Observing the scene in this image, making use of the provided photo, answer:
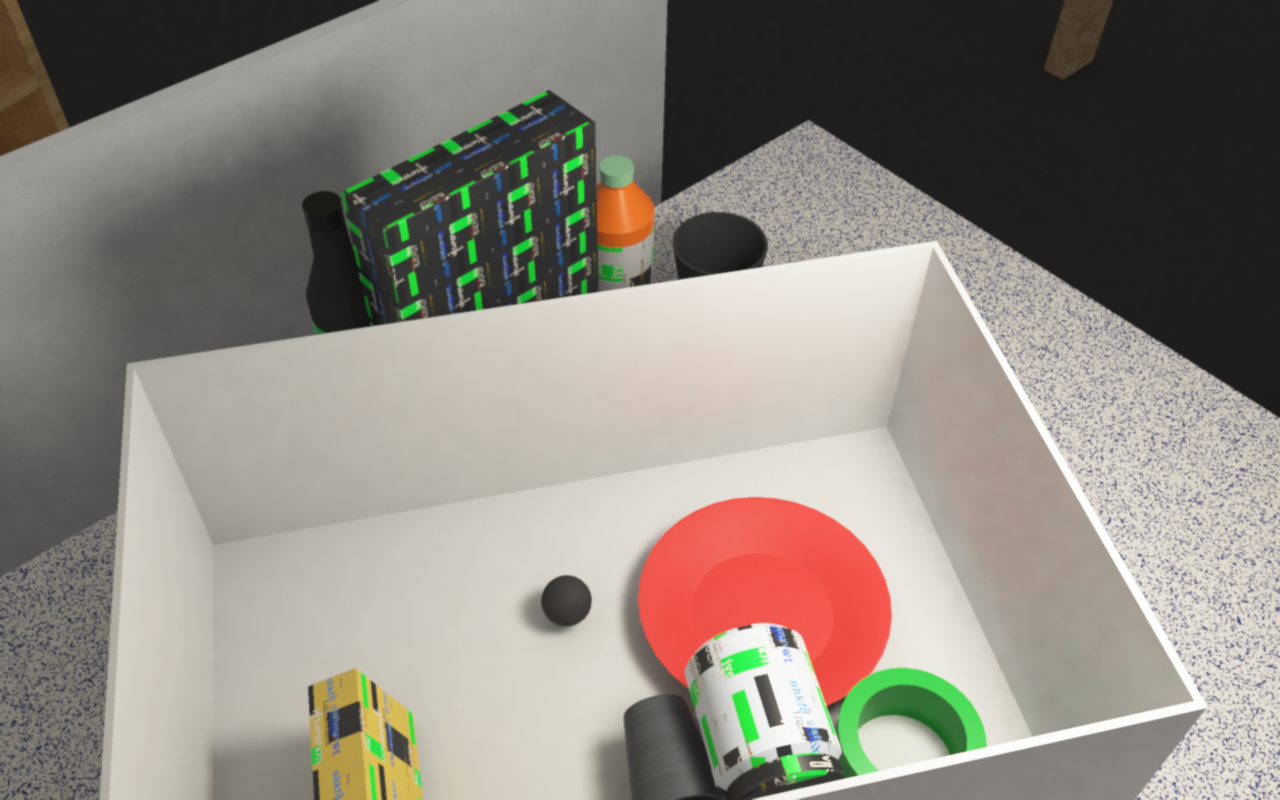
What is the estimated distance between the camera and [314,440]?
3.078 feet

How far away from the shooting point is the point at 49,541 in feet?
4.419

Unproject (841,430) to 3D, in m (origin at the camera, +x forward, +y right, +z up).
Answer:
(1.085, 0.180, -0.027)

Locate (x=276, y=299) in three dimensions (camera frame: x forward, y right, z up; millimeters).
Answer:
(1364, -408, 113)

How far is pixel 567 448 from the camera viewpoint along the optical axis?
101.6 cm

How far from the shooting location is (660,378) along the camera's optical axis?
0.976 m

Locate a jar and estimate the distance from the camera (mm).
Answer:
(762,713), 786 mm

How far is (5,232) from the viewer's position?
1.096m

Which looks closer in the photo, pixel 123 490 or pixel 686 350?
pixel 123 490

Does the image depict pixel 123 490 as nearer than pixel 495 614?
Yes

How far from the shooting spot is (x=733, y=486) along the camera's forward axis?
1051 millimetres

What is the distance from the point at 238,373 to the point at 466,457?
20.4cm

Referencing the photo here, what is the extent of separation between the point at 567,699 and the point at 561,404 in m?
0.229

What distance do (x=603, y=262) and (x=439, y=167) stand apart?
23.8cm

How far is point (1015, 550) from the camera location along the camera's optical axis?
87.9cm

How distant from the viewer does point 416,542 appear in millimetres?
1009

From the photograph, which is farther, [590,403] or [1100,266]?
[1100,266]

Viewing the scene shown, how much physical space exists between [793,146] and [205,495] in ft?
2.468

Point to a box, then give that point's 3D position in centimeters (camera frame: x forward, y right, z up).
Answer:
(482, 218), at (94.3, -12.2, 14.1)
